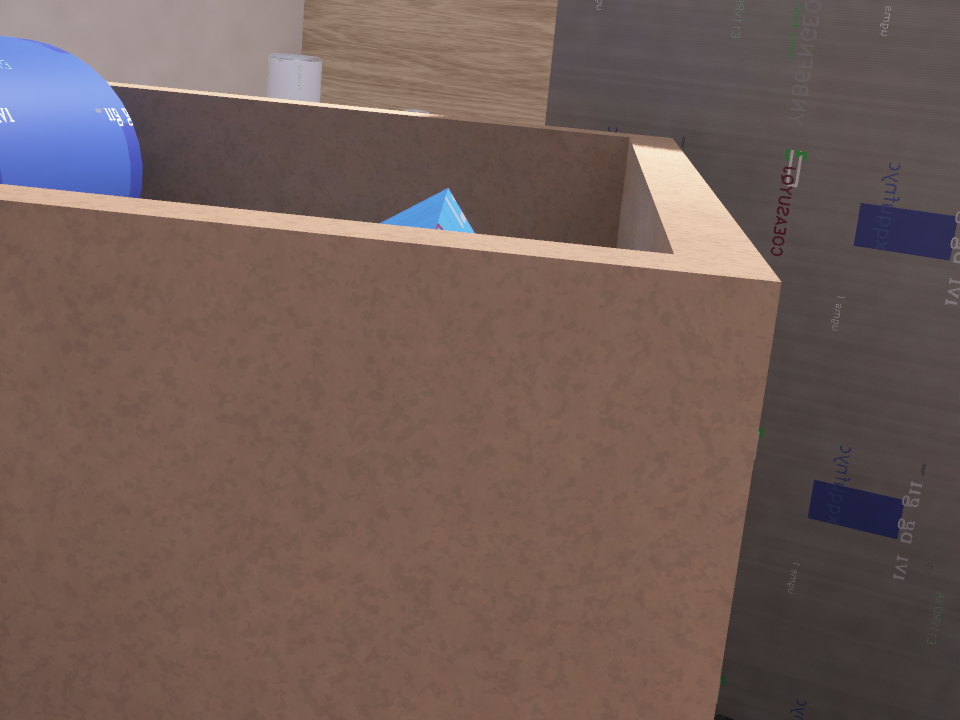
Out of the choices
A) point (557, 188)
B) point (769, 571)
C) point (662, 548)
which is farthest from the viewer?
point (769, 571)

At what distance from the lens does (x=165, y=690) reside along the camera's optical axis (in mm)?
171

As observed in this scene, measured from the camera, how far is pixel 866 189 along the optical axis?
1.120ft

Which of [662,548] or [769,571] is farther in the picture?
[769,571]

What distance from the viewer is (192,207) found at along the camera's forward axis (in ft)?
0.537

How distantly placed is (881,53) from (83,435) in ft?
0.806

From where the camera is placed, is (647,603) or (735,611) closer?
(647,603)

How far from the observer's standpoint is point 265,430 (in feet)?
0.528

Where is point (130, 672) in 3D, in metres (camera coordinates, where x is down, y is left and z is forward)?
(0.041, 0.046, 0.171)

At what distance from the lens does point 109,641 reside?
170mm

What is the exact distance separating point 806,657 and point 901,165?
14.3 cm

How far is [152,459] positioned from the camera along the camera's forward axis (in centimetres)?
16.3

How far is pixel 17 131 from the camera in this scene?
257 mm

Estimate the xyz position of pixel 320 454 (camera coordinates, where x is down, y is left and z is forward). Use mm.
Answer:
(12, 20, 161)

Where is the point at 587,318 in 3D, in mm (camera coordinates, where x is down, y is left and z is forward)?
(-5, -13, 154)

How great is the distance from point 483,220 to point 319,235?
0.190 meters

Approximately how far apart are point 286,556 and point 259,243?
40 millimetres

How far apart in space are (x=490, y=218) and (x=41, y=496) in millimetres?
194

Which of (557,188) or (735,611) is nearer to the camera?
(557,188)

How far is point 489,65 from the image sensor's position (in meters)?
3.177

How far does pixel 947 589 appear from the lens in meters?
0.353

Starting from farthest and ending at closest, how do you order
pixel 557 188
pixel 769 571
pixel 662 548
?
pixel 769 571 → pixel 557 188 → pixel 662 548

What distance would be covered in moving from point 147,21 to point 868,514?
3032 millimetres
